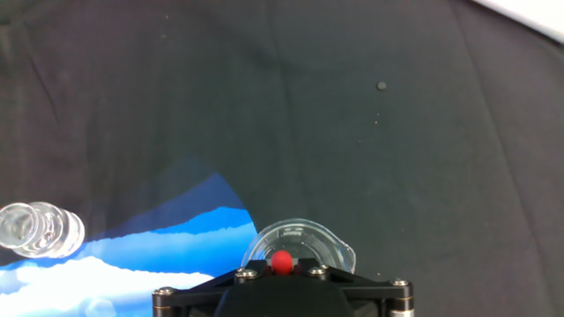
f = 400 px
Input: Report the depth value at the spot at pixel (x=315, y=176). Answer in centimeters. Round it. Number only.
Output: 41
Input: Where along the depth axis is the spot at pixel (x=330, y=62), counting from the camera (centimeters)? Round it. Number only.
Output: 44
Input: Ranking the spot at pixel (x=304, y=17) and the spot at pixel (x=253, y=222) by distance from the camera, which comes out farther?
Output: spot at pixel (x=304, y=17)
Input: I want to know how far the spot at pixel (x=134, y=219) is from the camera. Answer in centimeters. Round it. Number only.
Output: 39
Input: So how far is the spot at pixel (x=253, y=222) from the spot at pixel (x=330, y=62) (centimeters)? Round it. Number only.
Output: 19
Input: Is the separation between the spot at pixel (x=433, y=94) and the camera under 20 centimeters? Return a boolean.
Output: false
